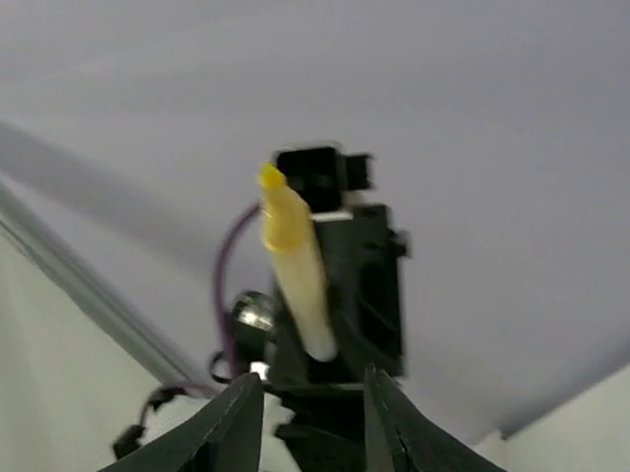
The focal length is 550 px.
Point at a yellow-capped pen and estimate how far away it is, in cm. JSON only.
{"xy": [288, 229], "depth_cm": 18.1}
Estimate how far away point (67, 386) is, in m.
0.861
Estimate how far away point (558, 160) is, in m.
0.605
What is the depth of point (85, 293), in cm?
76.1
